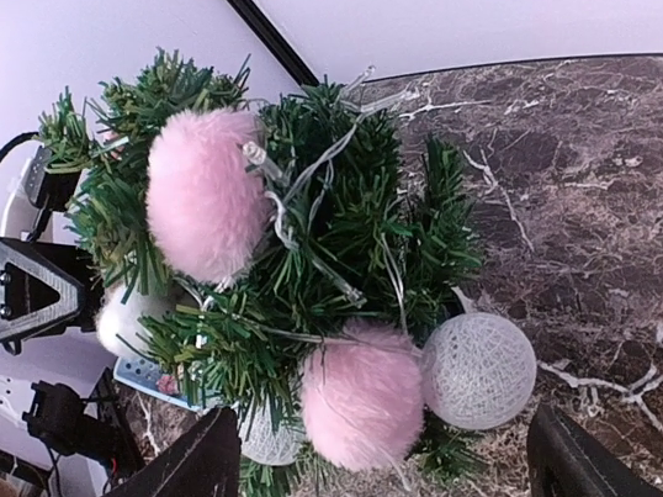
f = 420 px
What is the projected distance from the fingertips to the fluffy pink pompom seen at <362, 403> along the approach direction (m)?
0.035
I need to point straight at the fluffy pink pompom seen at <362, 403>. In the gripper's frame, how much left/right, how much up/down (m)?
left 0.008 and down 0.031
